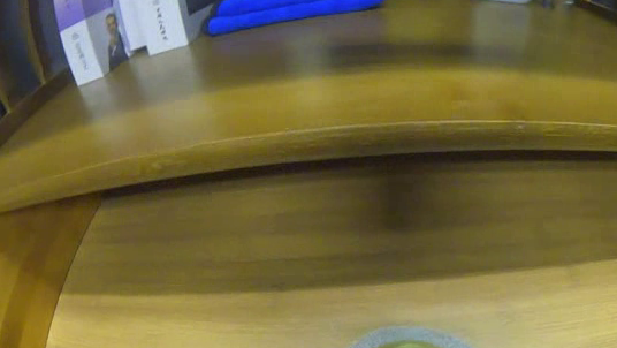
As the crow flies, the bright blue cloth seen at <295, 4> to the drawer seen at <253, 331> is 250 millimetres.
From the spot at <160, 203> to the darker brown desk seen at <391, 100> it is 230 millimetres.
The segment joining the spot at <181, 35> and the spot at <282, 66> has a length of 134 millimetres.
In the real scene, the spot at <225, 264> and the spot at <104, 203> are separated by 174 millimetres, point to point.
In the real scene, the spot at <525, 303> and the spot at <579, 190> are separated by 121 millimetres, point to point.
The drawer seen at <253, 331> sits 188 millimetres from the camera.
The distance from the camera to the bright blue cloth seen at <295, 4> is 257 millimetres.
